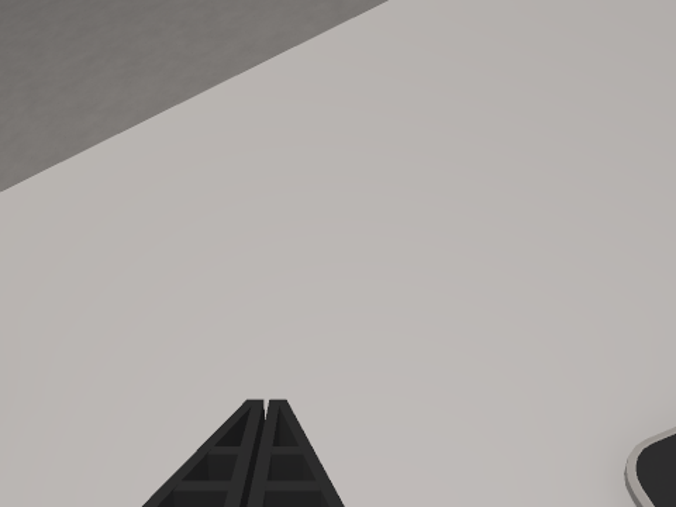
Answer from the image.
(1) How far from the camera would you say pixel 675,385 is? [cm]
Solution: About 17.2 centimetres.
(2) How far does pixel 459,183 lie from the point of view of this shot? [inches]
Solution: Looks like 9.5 inches.
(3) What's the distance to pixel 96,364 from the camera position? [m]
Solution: 0.230 metres from the camera.
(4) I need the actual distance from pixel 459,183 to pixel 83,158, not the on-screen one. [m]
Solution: Looks like 0.209 metres.
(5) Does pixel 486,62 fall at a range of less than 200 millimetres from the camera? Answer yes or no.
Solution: No.
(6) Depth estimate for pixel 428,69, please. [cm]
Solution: Depth: 29.5 centimetres.
